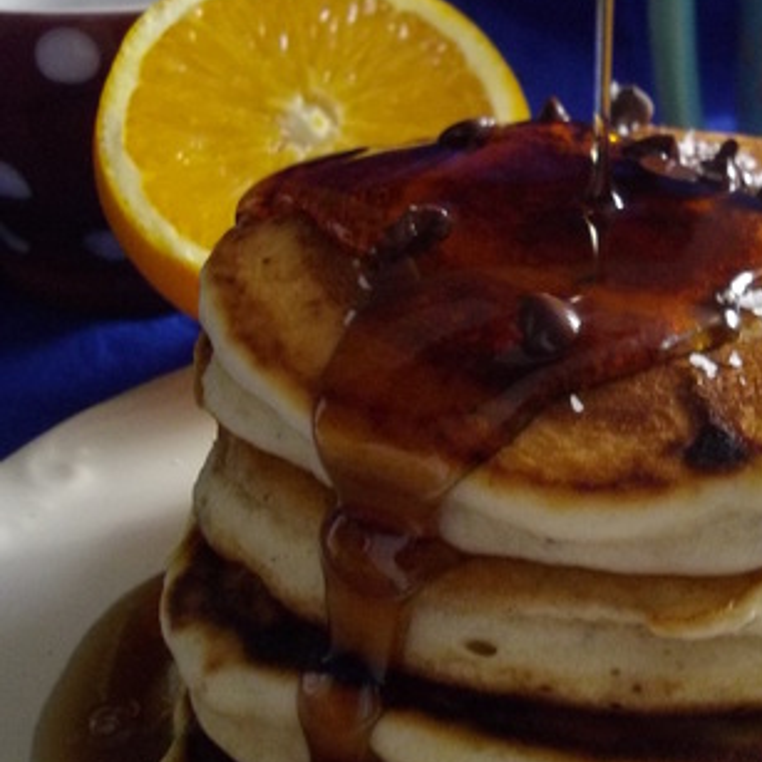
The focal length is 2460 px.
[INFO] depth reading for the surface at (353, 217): 30.8 cm.
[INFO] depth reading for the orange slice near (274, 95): 42.1 cm.
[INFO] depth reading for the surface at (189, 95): 41.3 cm.
